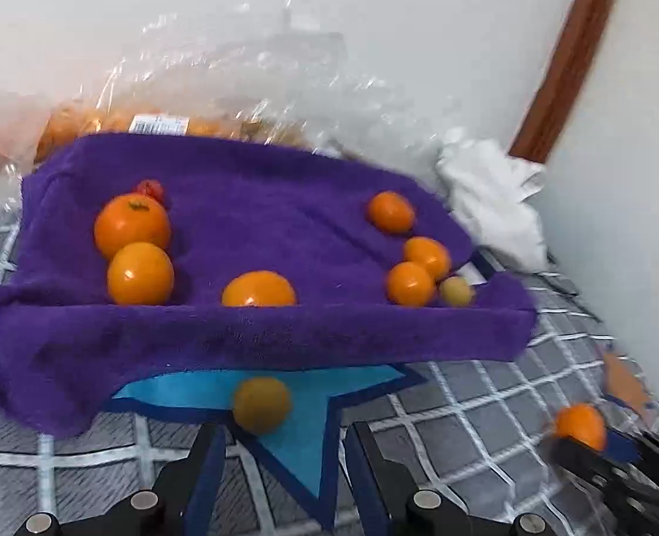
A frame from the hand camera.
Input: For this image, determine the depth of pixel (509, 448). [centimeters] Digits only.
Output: 18.1
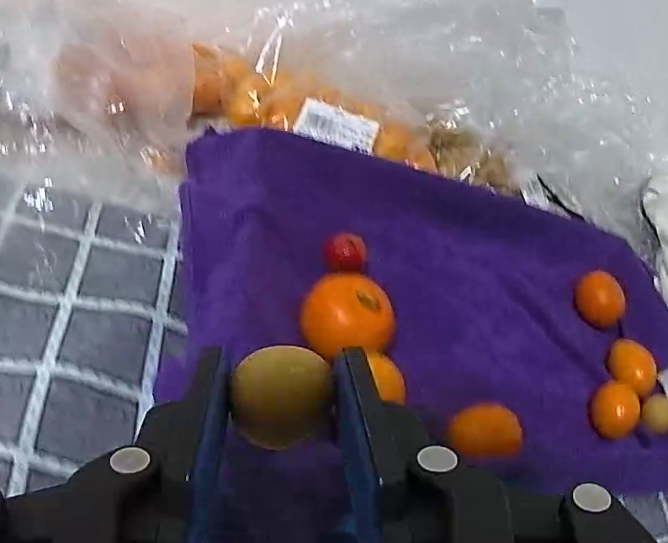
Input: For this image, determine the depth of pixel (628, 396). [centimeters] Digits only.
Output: 26.1
